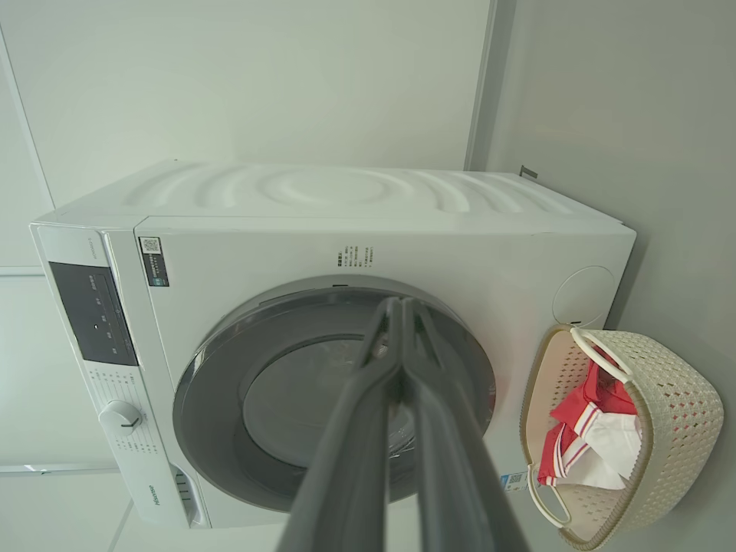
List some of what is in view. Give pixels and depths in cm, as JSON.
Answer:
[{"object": "machine", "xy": [358, 207], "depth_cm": 45.7}]

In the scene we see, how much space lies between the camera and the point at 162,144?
0.816 metres

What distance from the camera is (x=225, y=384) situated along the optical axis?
431mm

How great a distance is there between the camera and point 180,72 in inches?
29.82

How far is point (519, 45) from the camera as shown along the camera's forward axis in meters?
0.781

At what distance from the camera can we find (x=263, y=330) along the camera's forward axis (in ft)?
1.309

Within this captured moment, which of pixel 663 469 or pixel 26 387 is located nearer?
pixel 663 469

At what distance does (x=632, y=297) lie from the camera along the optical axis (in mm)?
499

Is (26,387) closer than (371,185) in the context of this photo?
No

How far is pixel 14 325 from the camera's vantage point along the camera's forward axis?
35.88 inches

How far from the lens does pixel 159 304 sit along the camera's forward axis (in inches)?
15.67

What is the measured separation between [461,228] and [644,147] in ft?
0.961

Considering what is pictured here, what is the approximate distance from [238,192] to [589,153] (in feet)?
1.742

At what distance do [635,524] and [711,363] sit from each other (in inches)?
7.58

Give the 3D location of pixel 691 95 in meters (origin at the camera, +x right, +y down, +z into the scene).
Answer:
(0.376, -0.211, 0.411)

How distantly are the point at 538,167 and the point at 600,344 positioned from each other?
427mm

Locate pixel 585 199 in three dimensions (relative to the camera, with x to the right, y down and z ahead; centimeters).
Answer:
(34.8, -12.3, 59.2)

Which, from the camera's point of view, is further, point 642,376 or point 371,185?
point 371,185
